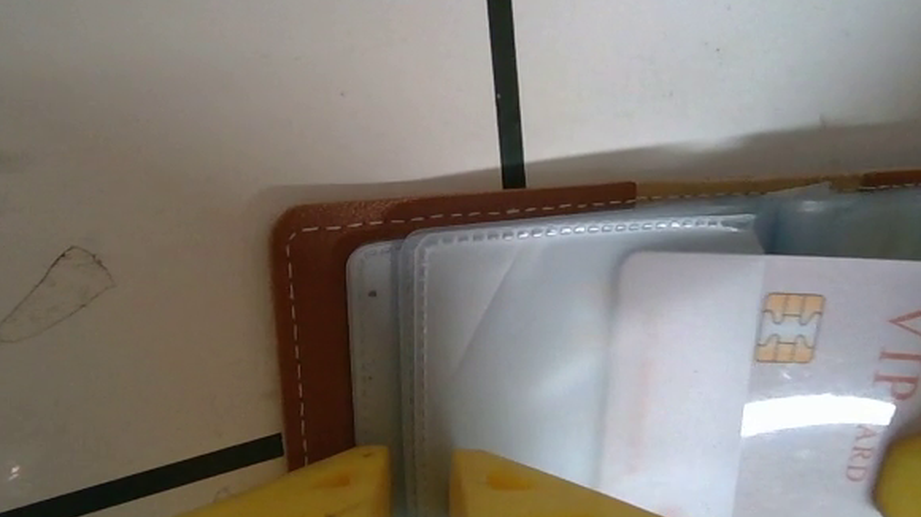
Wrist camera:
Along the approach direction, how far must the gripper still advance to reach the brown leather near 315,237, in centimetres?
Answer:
0.8
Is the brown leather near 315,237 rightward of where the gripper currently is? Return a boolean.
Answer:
false
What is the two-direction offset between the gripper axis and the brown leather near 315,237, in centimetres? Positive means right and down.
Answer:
(-1.4, -3.6)
